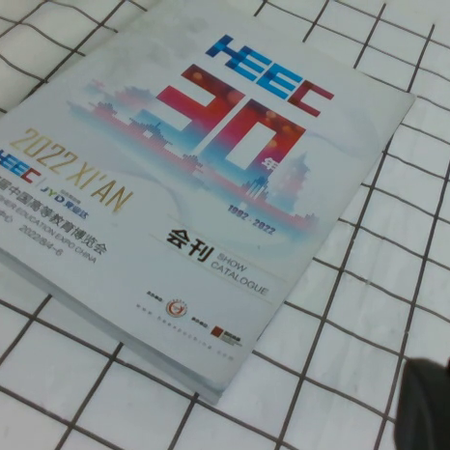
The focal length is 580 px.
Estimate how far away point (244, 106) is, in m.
0.44
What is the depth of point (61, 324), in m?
0.32
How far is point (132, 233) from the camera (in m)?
0.35
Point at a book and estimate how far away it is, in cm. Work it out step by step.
Location: (164, 184)
Endpoints: (55, 78), (315, 251)
Apparent size = √((315 − 55)² + (251 − 78)²) = 312 px
Real size ≈ 21.6 cm
Distance from the camera = focal length × real size / apparent size = 580 × 21.6 / 312 = 40.2 cm
